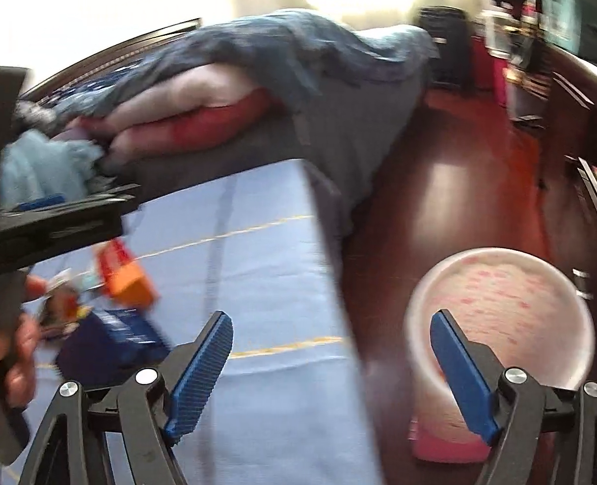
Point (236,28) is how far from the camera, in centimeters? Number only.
42.2
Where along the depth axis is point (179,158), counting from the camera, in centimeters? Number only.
62.1
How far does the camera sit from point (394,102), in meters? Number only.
1.078
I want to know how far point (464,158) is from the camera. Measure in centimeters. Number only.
126.2
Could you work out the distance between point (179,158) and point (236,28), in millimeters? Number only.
311
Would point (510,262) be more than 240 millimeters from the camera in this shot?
Yep
